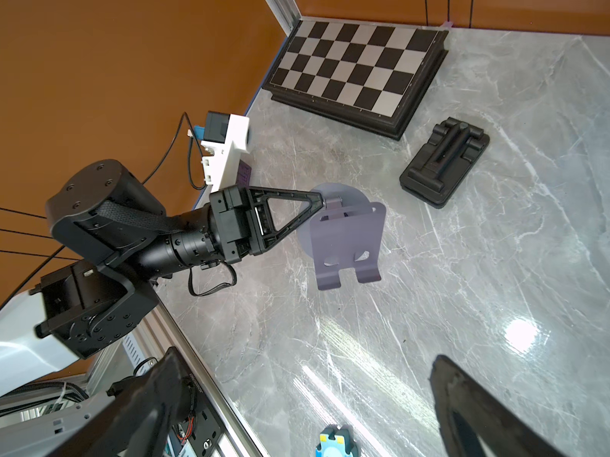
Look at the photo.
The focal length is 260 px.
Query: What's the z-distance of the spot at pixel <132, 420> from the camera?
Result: The spot at pixel <132, 420> sits about 2.9 in away.
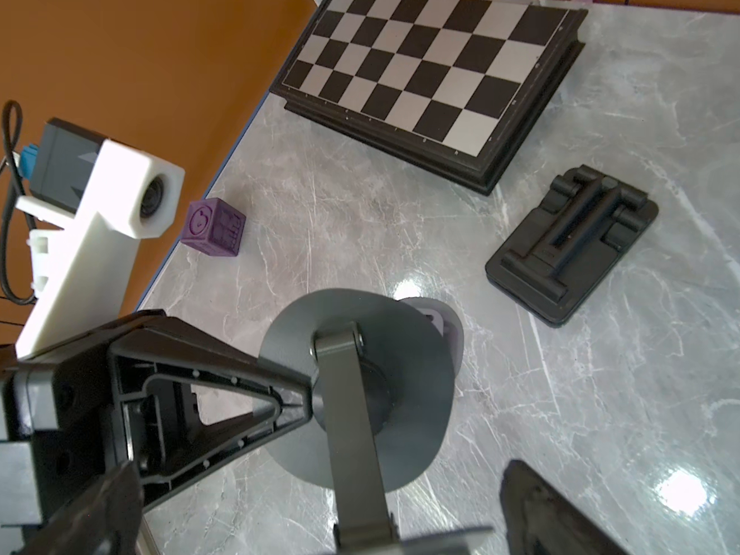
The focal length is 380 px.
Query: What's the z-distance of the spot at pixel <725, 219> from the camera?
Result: The spot at pixel <725, 219> sits about 11.8 in away.
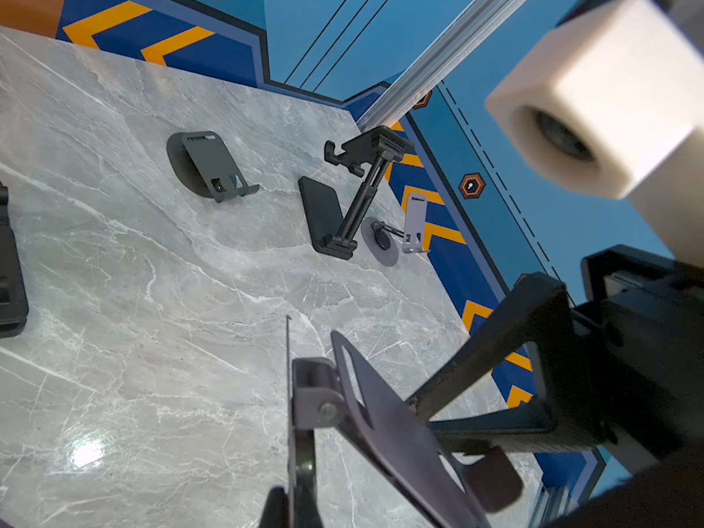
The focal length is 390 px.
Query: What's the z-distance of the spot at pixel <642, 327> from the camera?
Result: The spot at pixel <642, 327> sits about 5.3 in away.
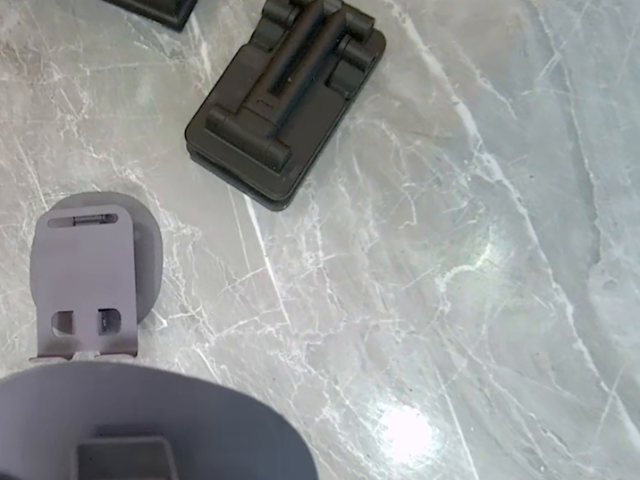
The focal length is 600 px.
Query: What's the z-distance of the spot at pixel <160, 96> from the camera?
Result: The spot at pixel <160, 96> sits about 14.5 in away.
